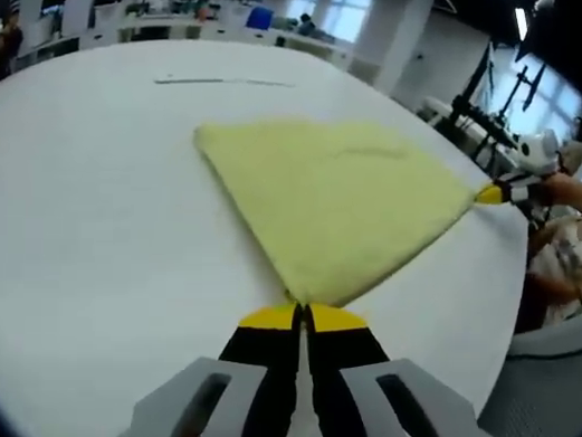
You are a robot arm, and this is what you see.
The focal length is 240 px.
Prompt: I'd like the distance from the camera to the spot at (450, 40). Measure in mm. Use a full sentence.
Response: The z-distance from the camera to the spot at (450, 40) is 2687 mm.

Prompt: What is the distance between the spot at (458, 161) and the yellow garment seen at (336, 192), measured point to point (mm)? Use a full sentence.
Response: A string stretched from the spot at (458, 161) to the yellow garment seen at (336, 192) would measure 454 mm.

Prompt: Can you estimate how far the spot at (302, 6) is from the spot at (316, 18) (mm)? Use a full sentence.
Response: Measured point to point, the spot at (316, 18) and the spot at (302, 6) are 480 mm apart.

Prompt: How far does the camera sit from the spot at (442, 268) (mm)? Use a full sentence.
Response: The distance between the lens and the spot at (442, 268) is 189 mm.

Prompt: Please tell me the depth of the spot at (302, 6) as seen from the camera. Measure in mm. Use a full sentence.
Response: From the lens, the spot at (302, 6) is about 3809 mm away.

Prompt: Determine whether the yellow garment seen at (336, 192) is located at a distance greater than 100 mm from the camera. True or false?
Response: true

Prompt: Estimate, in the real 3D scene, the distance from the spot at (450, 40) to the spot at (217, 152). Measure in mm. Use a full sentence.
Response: Measured point to point, the spot at (450, 40) and the spot at (217, 152) are 5049 mm apart.

